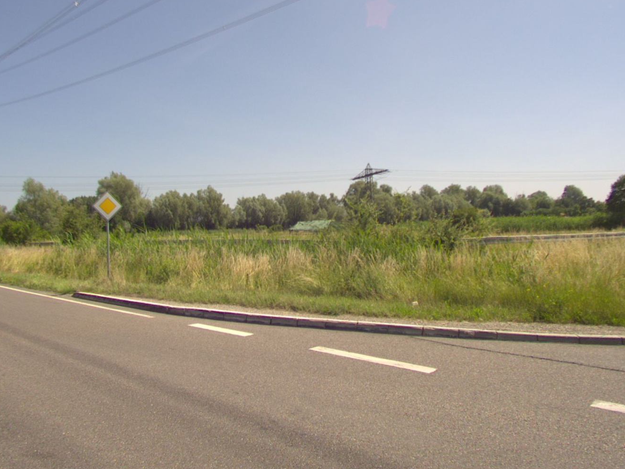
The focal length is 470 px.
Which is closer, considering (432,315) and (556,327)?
(556,327)

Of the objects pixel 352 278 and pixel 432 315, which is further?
pixel 352 278

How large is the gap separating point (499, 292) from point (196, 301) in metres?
5.85

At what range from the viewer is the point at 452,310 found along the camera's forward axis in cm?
839

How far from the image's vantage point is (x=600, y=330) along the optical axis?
7294 mm

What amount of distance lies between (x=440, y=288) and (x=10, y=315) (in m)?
8.43

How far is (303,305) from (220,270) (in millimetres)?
5471

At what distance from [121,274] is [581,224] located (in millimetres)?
69751

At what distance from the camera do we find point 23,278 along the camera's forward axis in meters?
17.6

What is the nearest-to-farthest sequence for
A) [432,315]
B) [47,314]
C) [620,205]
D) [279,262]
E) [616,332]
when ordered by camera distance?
[616,332]
[432,315]
[47,314]
[279,262]
[620,205]

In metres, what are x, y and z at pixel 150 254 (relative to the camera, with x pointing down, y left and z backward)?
(0.68, 5.60, -15.86)

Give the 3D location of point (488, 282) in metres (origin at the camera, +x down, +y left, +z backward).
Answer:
(0.87, -3.26, -9.29)

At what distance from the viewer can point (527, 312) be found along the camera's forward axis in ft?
26.1

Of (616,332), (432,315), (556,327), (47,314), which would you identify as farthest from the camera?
(47,314)

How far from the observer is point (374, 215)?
811 inches

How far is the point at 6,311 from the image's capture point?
957cm

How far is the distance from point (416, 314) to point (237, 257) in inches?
293

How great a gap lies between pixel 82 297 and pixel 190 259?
3.13 meters

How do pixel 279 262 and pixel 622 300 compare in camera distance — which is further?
pixel 279 262

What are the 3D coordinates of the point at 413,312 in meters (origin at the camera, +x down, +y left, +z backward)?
(1.29, -1.69, -8.30)

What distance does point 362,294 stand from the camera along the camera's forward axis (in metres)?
9.86

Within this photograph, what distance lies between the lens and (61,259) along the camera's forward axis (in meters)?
19.7

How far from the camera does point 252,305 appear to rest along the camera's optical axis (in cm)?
918
